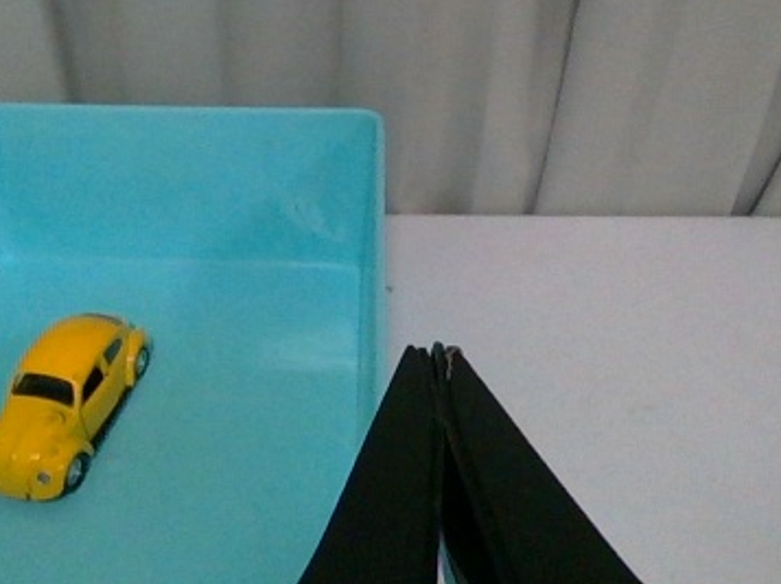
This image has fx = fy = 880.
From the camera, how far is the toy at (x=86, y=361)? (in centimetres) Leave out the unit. 40.1
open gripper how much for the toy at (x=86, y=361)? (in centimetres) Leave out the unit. 4.5
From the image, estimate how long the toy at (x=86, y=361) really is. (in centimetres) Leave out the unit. 9.3
